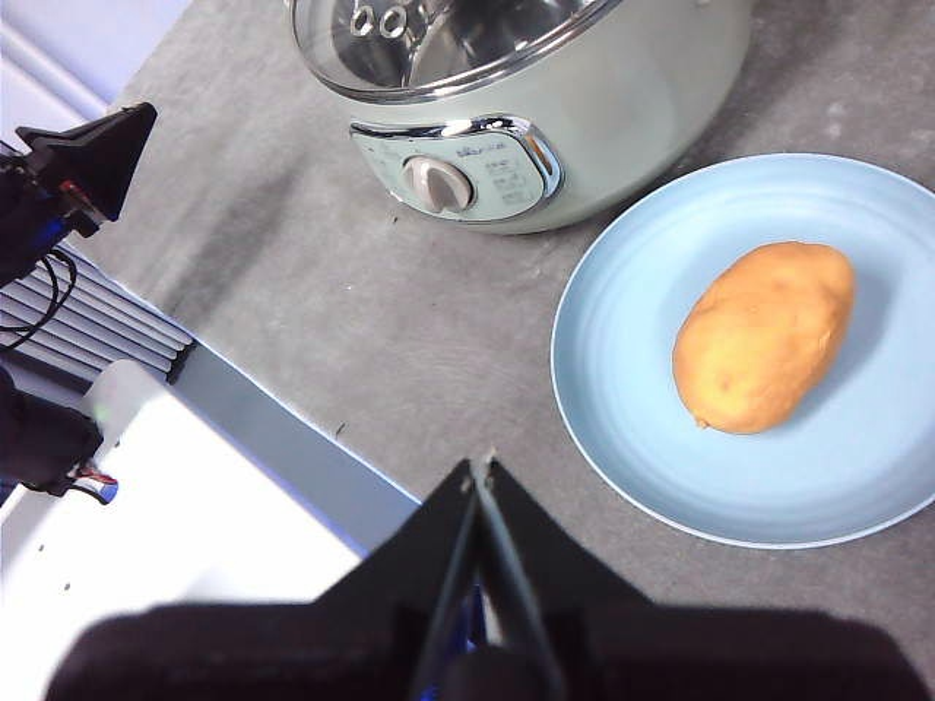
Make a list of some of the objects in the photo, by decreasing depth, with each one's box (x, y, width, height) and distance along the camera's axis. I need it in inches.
light blue plate: [552, 155, 383, 393]; 11.4 in
orange potato: [672, 242, 183, 192]; 10.7 in

